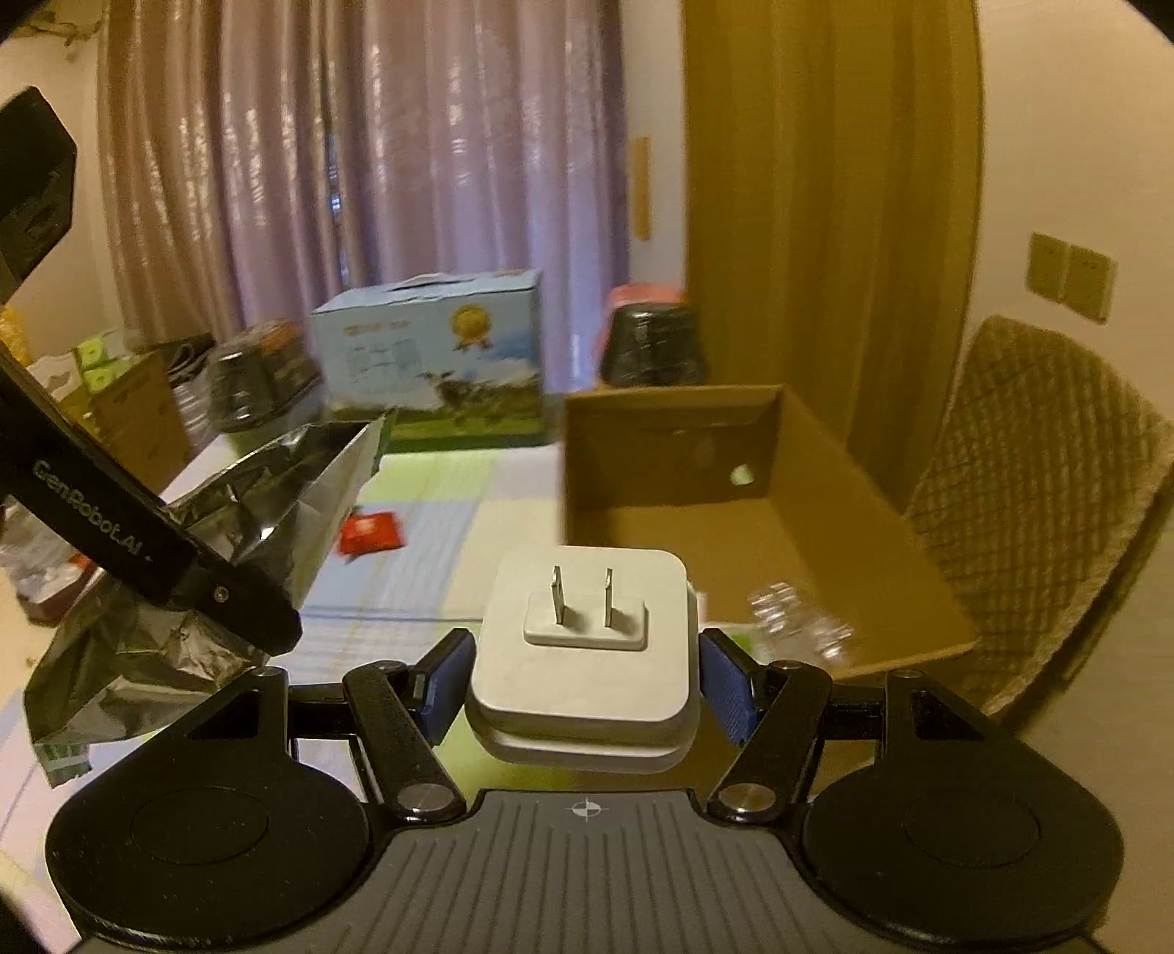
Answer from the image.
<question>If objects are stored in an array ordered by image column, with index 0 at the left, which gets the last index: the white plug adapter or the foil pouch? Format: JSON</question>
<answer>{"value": "the white plug adapter"}</answer>
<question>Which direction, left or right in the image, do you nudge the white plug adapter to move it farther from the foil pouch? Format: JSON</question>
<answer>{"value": "right"}</answer>
